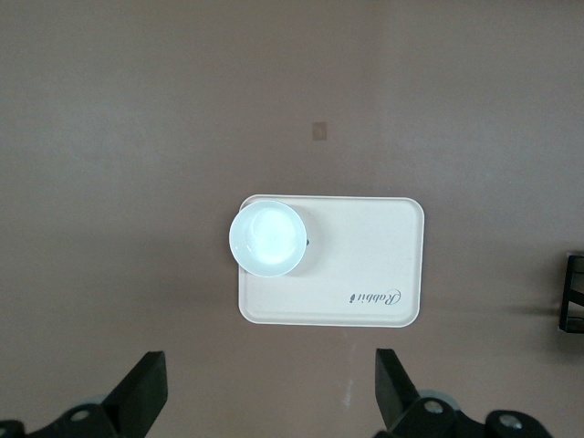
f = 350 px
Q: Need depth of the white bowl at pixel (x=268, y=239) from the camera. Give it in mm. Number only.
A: 583
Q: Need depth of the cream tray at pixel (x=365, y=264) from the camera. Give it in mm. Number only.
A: 598
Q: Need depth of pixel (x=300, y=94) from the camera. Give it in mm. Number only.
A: 577
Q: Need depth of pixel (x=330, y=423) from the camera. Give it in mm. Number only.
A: 627
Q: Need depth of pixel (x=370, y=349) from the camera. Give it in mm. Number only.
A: 613
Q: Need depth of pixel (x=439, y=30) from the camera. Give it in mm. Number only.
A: 560
